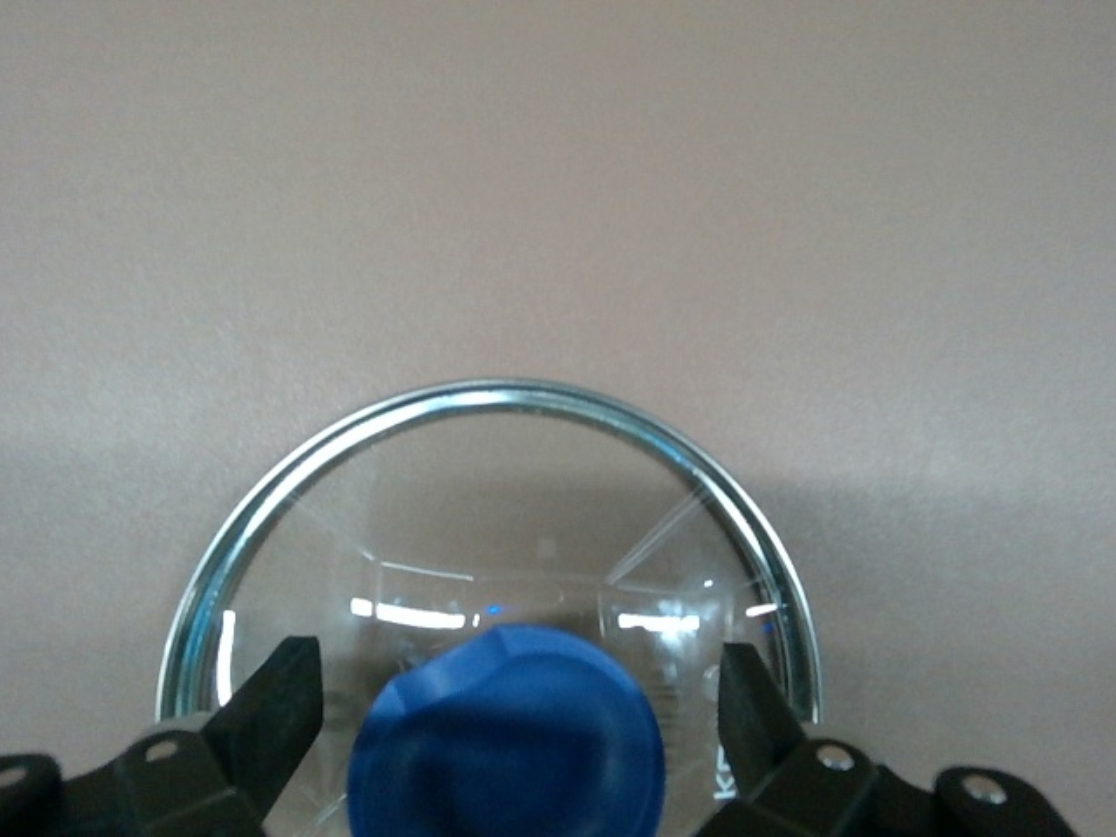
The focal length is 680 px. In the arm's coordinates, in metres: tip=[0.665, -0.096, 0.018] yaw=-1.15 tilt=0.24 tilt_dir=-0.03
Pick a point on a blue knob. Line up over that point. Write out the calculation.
Blue knob: at (508, 738)
Spot straight below the gripper: (521, 681)
Gap right in the picture ~ -0.004 m
Gap up in the picture ~ -0.002 m
Picture right, in the arm's axes = (cos(yaw), sin(yaw)) = (cos(-1.15), sin(-1.15)) = (0.408, -0.913)
Picture up, in the arm's axes = (-sin(yaw), cos(yaw)) = (0.913, 0.408)
Move = gap right * picture right + gap up * picture up = -0.004 * (0.408, -0.913) + (-0.002) * (0.913, 0.408) = (-0.003, 0.003) m
Target = tip + move = (0.665, -0.096) + (-0.003, 0.003) = (0.662, -0.093) m
Distance to move = sqrt((-0.003)**2 + 0.003**2) = 0.004 m
Lined up to begin with (within 0.02 m)? 0.004 < 0.02, so yes
